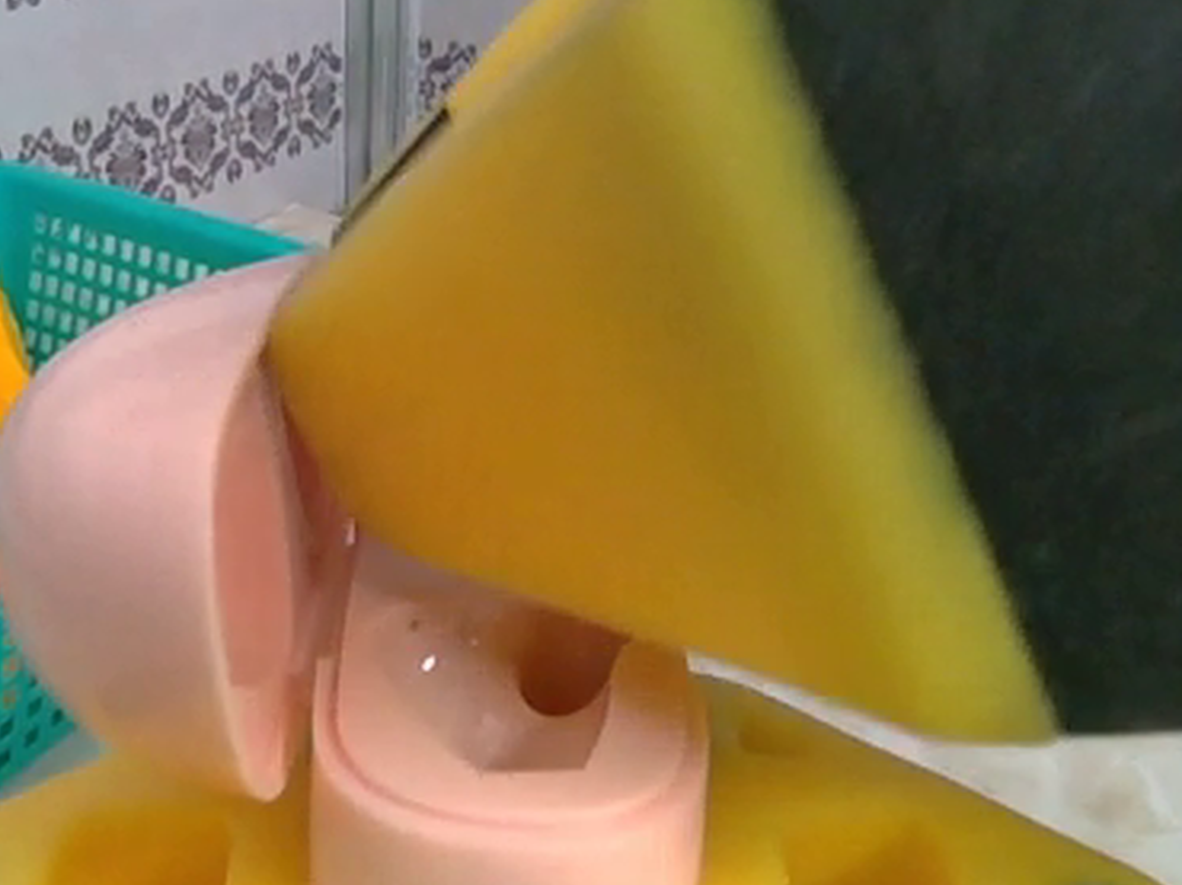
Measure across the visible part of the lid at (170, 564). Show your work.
True size ≈ 2.6 cm
Opposite edges: (131, 310), (204, 784)
Size in the image = √((204 − 131)² + (784 − 310)²) = 480 px
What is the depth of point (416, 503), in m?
0.07
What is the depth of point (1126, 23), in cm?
4.0
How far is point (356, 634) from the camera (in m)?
0.07
